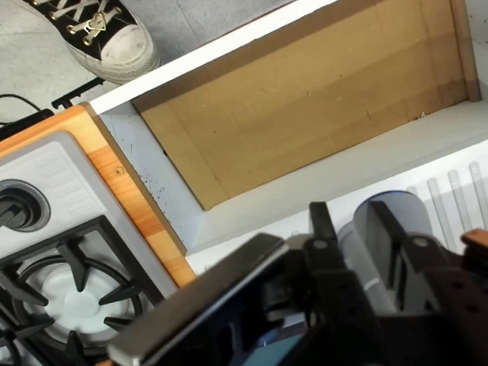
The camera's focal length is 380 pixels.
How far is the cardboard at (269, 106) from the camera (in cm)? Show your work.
Actual size ≈ 31.7 cm
Edges: (165, 151), (454, 27)
Size in pixels = √((454 − 165)² + (151 − 27)²) = 314 px
Distance = focal length × actual size / size in pixels = 380 × 31.7 / 314 = 38.4 cm
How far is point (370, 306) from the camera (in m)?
0.091
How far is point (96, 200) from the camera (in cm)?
32.5
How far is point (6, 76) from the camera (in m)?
0.849
